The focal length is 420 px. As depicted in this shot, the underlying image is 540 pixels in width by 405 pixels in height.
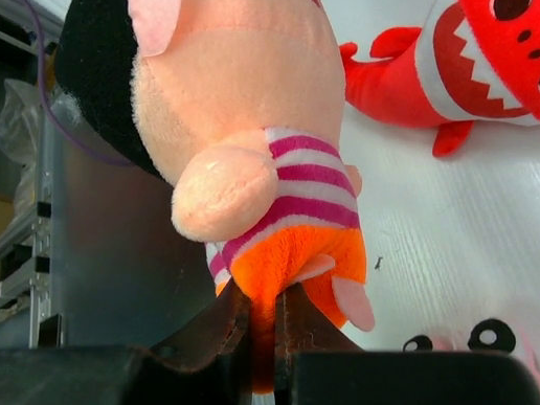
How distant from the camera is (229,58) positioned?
4.86 inches

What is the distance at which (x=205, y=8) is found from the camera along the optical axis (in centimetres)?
12.3

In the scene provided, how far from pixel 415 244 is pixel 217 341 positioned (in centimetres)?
29.9

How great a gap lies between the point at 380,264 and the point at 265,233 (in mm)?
273

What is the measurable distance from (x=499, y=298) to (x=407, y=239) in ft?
0.281

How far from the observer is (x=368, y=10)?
0.436m

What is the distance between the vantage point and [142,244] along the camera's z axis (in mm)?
602

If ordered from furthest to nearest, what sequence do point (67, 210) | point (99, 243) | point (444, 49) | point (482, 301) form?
1. point (67, 210)
2. point (99, 243)
3. point (482, 301)
4. point (444, 49)

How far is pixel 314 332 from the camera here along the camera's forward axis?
8.3 cm

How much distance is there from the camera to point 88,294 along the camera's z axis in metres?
0.672

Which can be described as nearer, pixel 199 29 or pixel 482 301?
pixel 199 29

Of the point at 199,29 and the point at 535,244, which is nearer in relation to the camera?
the point at 199,29

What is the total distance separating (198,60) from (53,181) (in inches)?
33.00

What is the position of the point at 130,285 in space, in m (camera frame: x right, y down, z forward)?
(-0.202, 0.120, 0.601)

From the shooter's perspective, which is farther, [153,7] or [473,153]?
[473,153]

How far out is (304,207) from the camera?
0.117m

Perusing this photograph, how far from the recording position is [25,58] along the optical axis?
2.298 metres

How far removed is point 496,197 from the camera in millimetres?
313

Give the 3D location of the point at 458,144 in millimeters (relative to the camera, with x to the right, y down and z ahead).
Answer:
(153, -47, 331)

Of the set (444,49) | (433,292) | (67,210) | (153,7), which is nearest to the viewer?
(153,7)

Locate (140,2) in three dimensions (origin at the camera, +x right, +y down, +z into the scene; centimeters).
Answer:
(-3.8, -5.8, 12.4)

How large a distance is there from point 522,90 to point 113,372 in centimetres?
29.8

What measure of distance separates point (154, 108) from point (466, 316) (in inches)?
11.14
